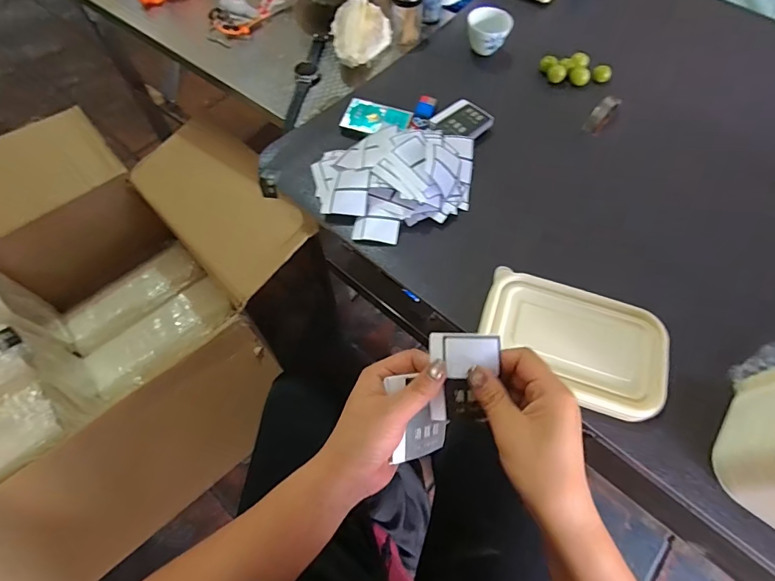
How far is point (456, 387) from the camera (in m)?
0.317
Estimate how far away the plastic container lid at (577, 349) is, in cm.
44.2
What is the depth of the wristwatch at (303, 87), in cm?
61.5
